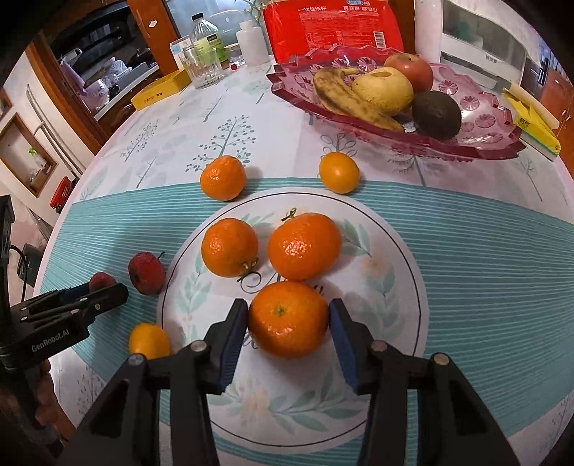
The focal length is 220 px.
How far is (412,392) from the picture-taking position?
101mm

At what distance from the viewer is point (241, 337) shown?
0.101m

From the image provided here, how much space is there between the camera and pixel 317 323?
0.106 meters

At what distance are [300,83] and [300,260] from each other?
20.3 cm

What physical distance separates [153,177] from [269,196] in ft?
0.578

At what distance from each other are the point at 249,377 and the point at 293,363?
0.031 metres

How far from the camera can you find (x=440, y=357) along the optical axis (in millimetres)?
62

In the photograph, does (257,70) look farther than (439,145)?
Yes

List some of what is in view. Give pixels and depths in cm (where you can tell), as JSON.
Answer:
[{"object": "banana", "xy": [349, 98], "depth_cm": 16.8}, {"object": "pink glass dish", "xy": [484, 118]}, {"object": "round leaf-printed mat", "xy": [394, 272], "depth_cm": 13.8}, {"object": "avocado", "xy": [435, 114], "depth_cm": 14.4}]

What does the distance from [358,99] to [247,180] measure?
13.6 cm

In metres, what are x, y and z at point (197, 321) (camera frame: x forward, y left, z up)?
(0.146, 0.067, -0.055)

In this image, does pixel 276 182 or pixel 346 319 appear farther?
pixel 276 182

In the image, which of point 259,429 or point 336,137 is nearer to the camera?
point 259,429

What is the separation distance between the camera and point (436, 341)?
0.365ft

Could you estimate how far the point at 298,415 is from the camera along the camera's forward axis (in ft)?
0.353

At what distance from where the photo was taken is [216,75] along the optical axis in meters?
0.363

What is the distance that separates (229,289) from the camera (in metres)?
0.154

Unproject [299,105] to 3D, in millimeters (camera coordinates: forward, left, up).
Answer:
(126, -8, 96)
